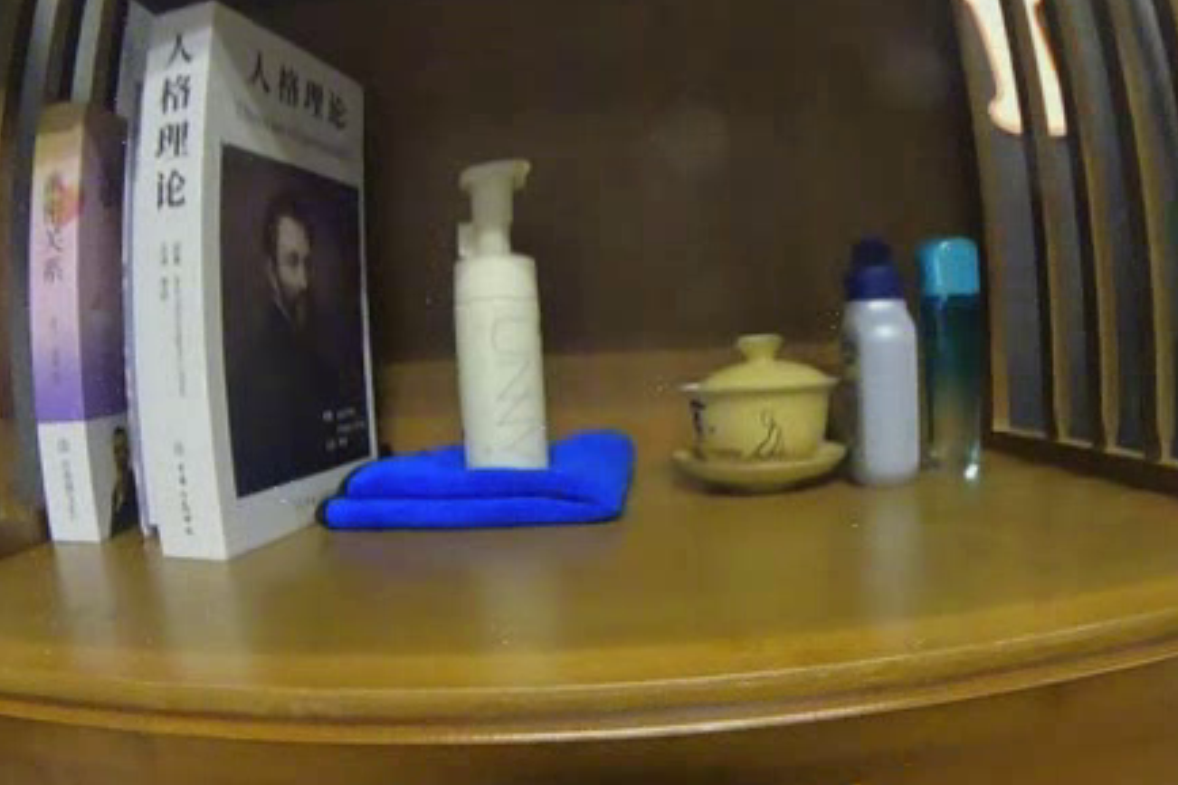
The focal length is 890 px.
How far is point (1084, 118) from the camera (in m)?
0.40
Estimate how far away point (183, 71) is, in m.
0.38
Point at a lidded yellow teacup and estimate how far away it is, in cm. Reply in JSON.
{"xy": [764, 414], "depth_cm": 49.7}
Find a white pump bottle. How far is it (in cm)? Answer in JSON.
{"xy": [495, 330], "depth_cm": 53.8}
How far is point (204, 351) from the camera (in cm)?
38.0
